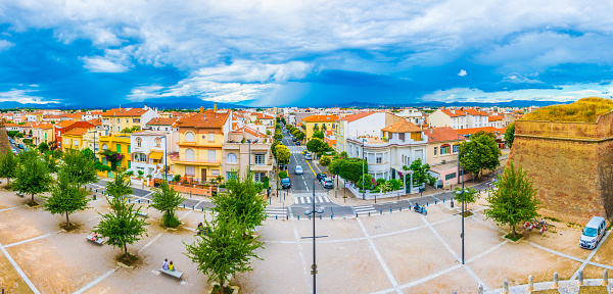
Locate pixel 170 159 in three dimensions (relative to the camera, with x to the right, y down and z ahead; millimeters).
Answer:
(-19843, 1858, 49406)

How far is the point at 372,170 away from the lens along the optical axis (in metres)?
44.6

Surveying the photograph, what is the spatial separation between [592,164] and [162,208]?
127 feet

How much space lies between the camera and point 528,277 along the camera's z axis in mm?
21906

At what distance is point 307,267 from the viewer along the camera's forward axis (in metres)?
23.8

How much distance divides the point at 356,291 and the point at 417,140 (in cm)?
3122

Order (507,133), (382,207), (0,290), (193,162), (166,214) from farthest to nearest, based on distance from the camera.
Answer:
(507,133) → (193,162) → (382,207) → (166,214) → (0,290)

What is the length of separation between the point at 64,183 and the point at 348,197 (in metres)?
29.8

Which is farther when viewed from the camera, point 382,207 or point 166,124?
point 166,124

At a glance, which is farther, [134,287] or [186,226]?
[186,226]

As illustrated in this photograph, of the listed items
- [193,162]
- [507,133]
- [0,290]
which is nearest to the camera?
[0,290]

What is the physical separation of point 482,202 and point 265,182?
26.0 m

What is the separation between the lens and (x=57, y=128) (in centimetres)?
7488

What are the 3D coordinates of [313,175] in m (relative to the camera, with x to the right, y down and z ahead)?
(1.12, 4.75, 57.44)

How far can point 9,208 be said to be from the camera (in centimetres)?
3500

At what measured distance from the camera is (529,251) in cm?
2583

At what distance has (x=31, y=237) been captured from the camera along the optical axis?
27.8 m

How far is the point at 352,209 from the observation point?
37.3m

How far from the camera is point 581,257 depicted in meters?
24.5

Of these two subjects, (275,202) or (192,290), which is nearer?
(192,290)

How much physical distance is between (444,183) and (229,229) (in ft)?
118

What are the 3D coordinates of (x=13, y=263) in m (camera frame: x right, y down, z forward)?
(-20.11, 8.04, 23.33)

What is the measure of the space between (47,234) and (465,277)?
32.9 m
